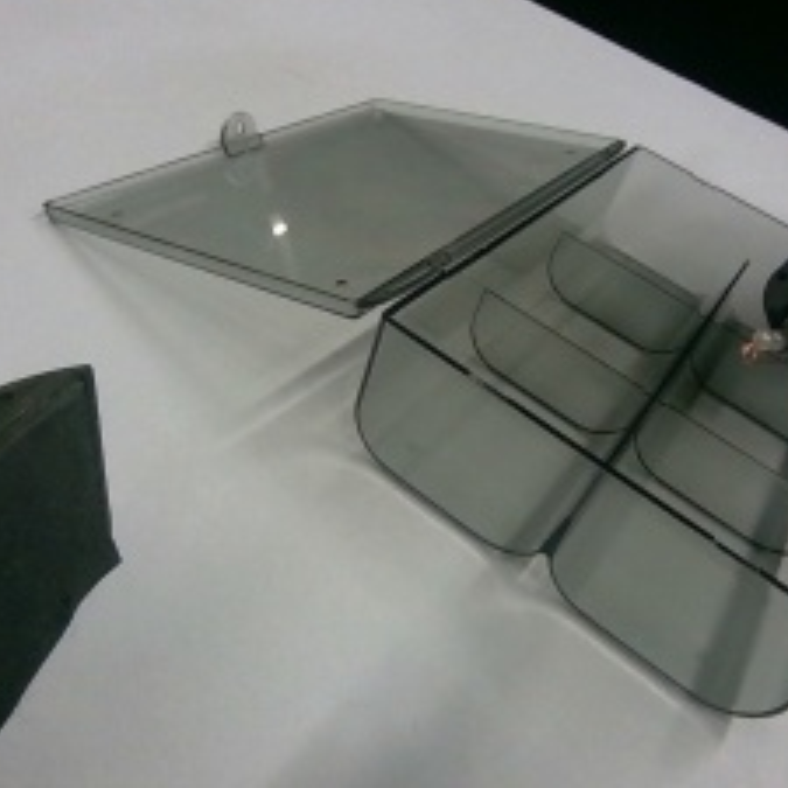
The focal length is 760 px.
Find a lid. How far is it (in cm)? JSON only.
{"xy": [330, 208], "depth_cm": 29.0}
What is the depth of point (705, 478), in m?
0.217
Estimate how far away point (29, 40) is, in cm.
32.3
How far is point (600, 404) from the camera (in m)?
0.227
